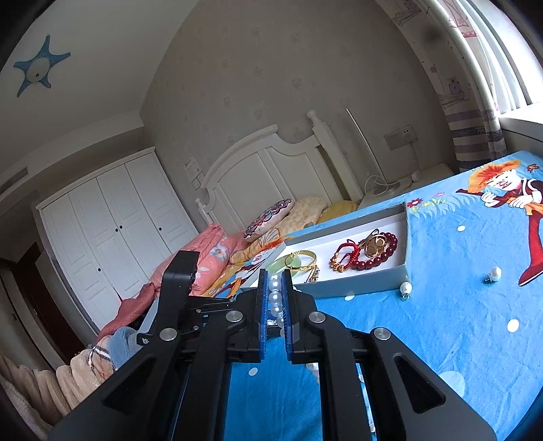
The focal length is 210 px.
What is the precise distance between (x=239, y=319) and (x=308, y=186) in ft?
4.18

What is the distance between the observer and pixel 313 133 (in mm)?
1137

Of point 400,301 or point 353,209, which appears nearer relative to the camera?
point 400,301

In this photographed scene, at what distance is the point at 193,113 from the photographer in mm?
1598

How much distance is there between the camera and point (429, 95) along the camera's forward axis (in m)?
0.66

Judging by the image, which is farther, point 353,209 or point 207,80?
point 207,80

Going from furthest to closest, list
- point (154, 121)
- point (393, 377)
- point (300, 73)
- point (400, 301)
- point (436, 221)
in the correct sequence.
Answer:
1. point (154, 121)
2. point (300, 73)
3. point (436, 221)
4. point (400, 301)
5. point (393, 377)

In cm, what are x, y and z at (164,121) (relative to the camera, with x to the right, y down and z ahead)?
(-121.0, -114.6, 189.3)

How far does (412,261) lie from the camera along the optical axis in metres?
0.22

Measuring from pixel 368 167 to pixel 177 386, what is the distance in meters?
1.20

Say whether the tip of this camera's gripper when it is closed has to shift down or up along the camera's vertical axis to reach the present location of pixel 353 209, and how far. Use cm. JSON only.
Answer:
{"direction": "up", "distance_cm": 11.3}

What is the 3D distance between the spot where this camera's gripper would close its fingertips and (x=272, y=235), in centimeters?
95.8

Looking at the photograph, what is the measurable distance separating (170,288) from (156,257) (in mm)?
2229

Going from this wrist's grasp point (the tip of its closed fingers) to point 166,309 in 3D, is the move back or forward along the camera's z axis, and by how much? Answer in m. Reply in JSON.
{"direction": "forward", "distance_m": 0.048}

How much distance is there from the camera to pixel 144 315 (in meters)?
1.14

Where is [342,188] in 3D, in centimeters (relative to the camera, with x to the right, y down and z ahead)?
(40.5, -21.2, 117.7)

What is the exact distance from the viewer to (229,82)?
1252 mm

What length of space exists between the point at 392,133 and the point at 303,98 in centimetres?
53.6

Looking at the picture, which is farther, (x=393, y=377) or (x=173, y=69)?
(x=173, y=69)

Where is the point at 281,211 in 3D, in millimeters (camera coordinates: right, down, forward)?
(46, -73, 1182)

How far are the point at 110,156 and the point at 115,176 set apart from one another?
39.1 centimetres

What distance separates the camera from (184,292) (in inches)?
7.08

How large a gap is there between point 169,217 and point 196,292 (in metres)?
1.47

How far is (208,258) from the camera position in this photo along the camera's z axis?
1.24m

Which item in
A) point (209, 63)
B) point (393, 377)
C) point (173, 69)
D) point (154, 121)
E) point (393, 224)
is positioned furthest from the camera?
point (154, 121)

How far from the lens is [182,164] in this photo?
6.648ft

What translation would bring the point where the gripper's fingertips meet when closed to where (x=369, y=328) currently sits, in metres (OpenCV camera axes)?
(0.095, 0.068, 0.047)
